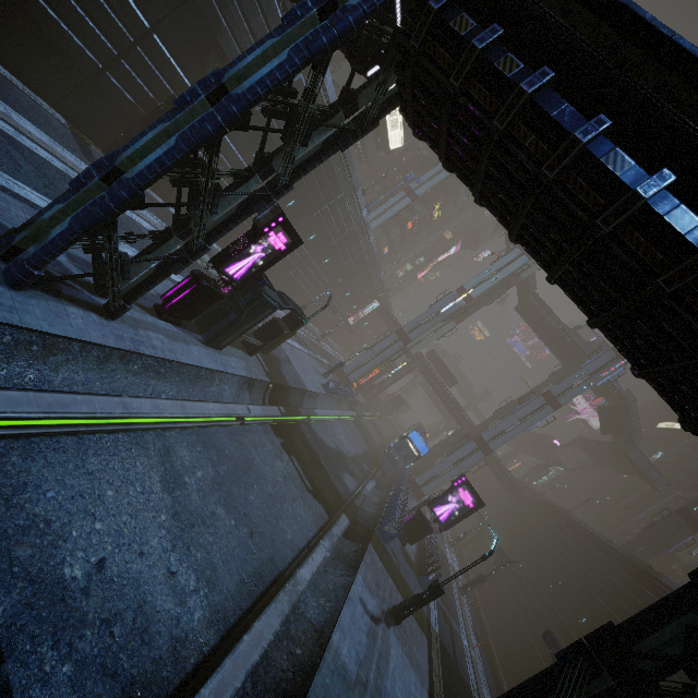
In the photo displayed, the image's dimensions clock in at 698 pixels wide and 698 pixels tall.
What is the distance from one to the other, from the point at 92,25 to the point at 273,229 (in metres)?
12.6

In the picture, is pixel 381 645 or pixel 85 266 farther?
pixel 381 645

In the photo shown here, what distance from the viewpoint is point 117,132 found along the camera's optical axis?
61.6ft

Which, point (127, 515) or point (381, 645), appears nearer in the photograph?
point (127, 515)

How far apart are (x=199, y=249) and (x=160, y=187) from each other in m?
16.7

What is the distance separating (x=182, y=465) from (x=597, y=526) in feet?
216

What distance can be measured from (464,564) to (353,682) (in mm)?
37760

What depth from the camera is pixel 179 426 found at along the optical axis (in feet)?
38.7

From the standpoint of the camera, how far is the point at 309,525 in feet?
52.3

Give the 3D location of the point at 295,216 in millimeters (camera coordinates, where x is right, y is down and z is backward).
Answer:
(-4984, -12233, -32219)

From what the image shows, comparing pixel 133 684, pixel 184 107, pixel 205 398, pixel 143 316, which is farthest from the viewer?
pixel 205 398

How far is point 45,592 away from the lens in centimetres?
602

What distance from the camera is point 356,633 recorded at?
11703 mm

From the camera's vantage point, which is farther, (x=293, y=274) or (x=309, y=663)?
(x=293, y=274)

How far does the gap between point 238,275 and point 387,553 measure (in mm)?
16801

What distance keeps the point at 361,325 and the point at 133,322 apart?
196ft

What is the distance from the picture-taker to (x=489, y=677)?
22.0m

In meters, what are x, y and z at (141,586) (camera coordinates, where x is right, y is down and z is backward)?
(-4.48, 5.12, -7.53)

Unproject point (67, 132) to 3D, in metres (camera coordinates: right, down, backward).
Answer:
(-13.06, -10.03, -16.17)

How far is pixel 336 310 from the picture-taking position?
1832 inches

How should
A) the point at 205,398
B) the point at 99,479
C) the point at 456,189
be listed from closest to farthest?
the point at 99,479, the point at 205,398, the point at 456,189

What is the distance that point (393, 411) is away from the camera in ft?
220

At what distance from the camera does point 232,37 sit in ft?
59.1
